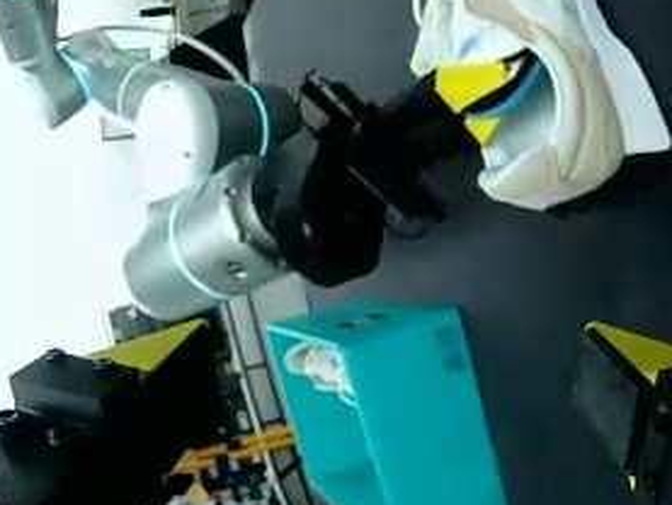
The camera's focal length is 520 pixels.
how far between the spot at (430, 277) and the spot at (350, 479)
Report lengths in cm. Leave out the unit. 42.9
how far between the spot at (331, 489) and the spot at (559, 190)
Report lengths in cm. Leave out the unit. 68.8
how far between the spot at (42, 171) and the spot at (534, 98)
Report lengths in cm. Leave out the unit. 335.2
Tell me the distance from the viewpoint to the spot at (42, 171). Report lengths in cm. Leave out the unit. 292.0
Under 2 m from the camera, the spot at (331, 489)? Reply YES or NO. YES.
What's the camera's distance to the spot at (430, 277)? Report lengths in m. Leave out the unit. 0.590
